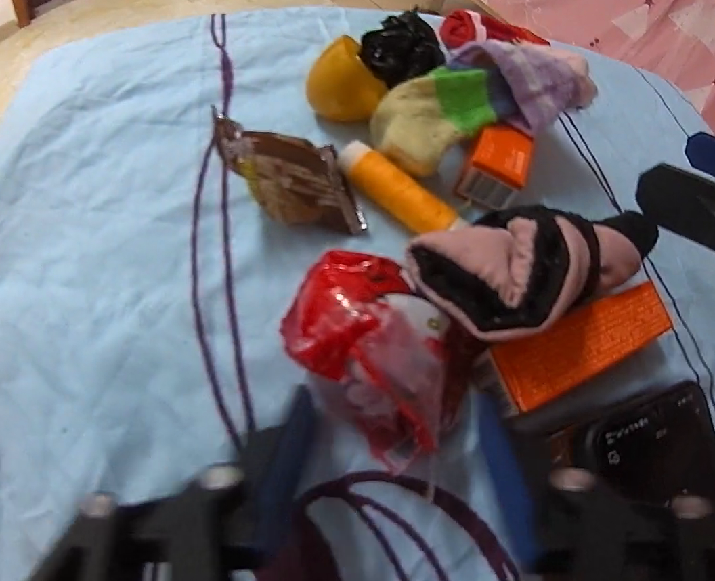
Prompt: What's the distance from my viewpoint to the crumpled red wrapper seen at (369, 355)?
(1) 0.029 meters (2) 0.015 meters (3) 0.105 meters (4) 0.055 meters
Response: (3)

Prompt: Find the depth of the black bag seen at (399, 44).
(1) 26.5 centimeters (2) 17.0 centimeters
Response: (2)

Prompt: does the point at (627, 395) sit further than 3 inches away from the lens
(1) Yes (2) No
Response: (1)

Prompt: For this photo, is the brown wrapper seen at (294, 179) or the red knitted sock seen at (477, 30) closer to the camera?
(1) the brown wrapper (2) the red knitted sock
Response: (1)

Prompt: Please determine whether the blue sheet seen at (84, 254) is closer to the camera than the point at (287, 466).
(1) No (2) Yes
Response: (1)

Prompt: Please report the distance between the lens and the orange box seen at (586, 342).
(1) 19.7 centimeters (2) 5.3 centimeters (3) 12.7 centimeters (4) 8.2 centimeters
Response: (3)

